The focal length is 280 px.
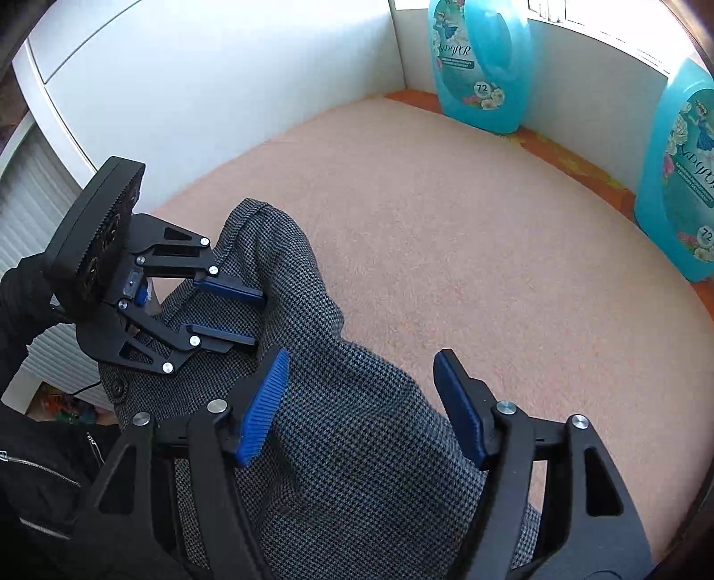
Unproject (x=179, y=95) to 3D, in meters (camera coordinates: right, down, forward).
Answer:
(-0.286, -0.298, 0.292)

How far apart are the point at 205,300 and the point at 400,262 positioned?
6.69 inches

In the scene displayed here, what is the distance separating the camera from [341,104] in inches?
18.05

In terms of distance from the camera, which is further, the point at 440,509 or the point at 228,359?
the point at 228,359

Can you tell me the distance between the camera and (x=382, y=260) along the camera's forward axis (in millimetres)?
223

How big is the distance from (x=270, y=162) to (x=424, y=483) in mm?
420

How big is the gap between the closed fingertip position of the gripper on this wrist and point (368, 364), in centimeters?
1.4

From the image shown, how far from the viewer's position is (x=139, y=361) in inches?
5.57

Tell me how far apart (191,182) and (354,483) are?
0.511m

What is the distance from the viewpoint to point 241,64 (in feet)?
1.024

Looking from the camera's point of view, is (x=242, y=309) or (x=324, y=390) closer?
(x=324, y=390)

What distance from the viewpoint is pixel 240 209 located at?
0.238 m

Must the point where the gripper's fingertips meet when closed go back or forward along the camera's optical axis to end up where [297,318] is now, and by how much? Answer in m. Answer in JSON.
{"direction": "forward", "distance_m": 0.032}

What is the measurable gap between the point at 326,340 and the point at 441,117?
1.241 feet

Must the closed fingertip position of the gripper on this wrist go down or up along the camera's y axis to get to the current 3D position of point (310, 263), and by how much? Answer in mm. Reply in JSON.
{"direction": "up", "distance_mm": 49}

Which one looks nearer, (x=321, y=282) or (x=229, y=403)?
(x=229, y=403)

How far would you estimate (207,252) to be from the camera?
19.9 centimetres

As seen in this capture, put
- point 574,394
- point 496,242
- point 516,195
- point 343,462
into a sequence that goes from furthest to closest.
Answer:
point 516,195, point 496,242, point 574,394, point 343,462

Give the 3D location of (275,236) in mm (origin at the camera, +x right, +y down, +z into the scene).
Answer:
(-67, -37, 213)

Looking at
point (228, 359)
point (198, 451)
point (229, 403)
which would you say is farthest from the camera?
point (228, 359)

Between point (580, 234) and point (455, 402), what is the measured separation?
0.220 m

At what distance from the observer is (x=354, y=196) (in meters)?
0.276

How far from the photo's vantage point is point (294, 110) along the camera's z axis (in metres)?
0.424

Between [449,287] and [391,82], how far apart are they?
501 mm

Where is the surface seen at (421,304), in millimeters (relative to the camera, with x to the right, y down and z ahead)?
(45, 16, 194)

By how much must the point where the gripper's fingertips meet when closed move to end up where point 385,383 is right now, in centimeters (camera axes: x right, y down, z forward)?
(1.3, 1.6, 0.4)

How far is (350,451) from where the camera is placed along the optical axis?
0.359 feet
